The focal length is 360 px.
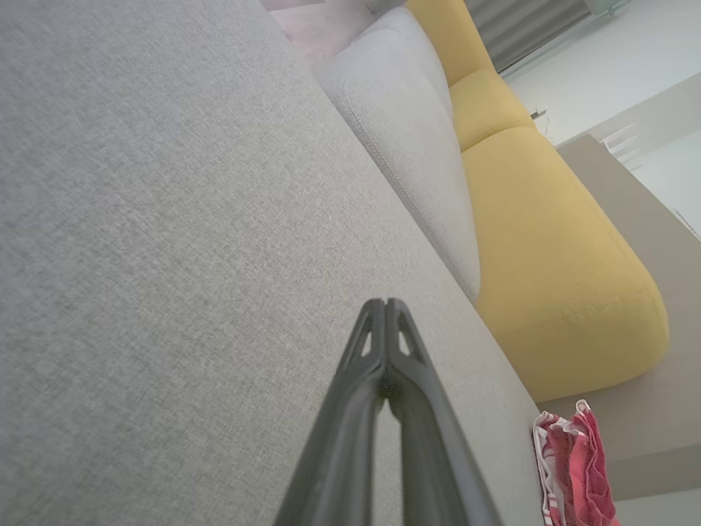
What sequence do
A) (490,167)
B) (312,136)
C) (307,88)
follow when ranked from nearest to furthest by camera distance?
1. (312,136)
2. (307,88)
3. (490,167)

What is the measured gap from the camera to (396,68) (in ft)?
3.082

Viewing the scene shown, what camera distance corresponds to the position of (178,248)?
6.64 inches

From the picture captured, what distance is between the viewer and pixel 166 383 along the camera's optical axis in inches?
5.65

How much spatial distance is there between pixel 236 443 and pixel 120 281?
82 millimetres

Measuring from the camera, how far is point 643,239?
3.460 ft

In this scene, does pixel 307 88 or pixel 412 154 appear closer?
pixel 307 88

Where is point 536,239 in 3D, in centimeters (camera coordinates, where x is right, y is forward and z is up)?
(48.2, 88.8, 6.0)

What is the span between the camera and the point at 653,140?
163.2 cm

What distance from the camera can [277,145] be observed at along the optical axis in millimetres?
262

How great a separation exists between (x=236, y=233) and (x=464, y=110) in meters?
2.094

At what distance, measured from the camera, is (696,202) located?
4.313 feet

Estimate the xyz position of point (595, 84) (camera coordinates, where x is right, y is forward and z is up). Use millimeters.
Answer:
(1425, 1965, 1048)

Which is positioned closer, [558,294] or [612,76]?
[558,294]

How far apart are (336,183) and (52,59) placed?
0.192 metres

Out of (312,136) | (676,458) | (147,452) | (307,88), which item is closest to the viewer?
(147,452)

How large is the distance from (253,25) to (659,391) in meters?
1.031

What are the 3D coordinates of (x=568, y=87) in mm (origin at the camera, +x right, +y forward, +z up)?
(1365, 2139, 1108)

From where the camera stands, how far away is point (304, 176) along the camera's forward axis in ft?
0.898

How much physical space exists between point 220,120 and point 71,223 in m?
0.114

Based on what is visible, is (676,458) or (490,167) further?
(490,167)

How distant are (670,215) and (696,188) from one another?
54.4cm

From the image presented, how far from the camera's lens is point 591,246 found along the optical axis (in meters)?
0.775
